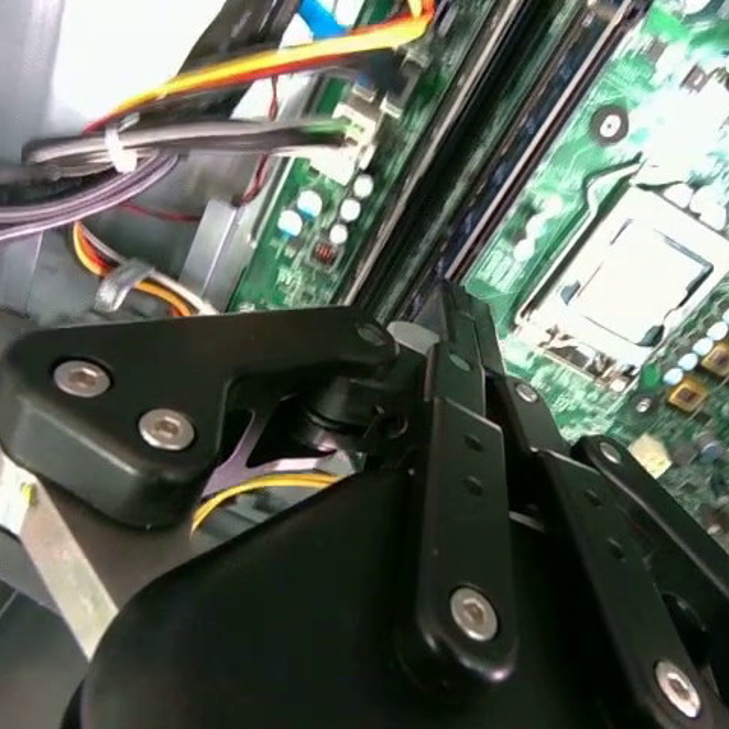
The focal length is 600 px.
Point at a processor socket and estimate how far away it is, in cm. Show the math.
Pixel: (644, 265)
Edges: (561, 359), (686, 213)
Size in pixels = sqrt((686 - 561)**2 + (359 - 213)**2) = 192 px
Real size ~ 6.5 cm
Depth = focal length * real size / size in pixels = 600 * 6.5 / 192 = 20.3 cm
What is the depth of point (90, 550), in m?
0.068
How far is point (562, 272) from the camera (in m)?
0.204
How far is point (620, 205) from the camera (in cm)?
18.9
